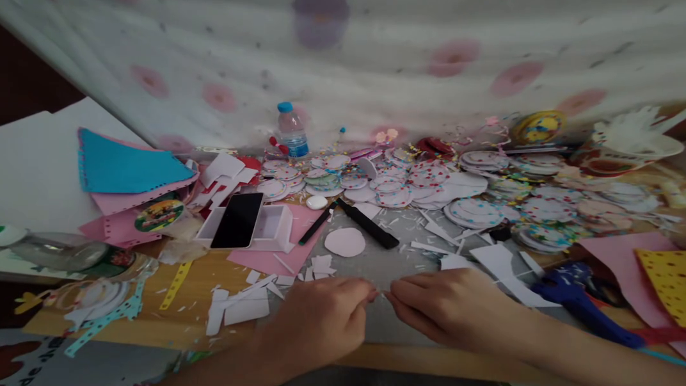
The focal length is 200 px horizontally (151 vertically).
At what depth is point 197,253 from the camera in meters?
0.369

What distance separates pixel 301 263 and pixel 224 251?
17.2 centimetres

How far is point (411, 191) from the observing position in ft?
1.482

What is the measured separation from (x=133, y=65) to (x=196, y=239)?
47.9 centimetres

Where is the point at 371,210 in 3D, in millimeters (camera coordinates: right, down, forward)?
(61, 52, 461)

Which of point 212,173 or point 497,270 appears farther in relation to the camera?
point 212,173

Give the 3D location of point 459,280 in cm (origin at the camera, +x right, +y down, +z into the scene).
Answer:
(9.9, 10.2, 18.5)

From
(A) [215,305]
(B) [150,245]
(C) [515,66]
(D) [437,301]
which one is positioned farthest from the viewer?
(C) [515,66]

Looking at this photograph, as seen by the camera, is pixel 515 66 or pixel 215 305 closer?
pixel 215 305

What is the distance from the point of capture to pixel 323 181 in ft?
1.587

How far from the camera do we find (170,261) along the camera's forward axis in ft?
1.190

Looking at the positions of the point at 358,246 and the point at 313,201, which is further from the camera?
the point at 313,201

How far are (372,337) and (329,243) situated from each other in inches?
7.67

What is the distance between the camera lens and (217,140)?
558 millimetres

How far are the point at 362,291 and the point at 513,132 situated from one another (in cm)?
61.5

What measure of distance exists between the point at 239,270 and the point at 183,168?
0.381 metres

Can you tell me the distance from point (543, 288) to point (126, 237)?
75.0 cm

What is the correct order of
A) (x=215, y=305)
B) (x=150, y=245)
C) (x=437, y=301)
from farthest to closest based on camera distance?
(x=150, y=245)
(x=215, y=305)
(x=437, y=301)

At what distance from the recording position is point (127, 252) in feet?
0.991

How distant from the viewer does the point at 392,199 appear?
46.0 centimetres

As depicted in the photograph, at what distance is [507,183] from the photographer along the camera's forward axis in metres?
0.474

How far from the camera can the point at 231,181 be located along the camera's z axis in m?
0.468

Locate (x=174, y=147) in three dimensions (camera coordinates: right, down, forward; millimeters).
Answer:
(-507, -181, 557)
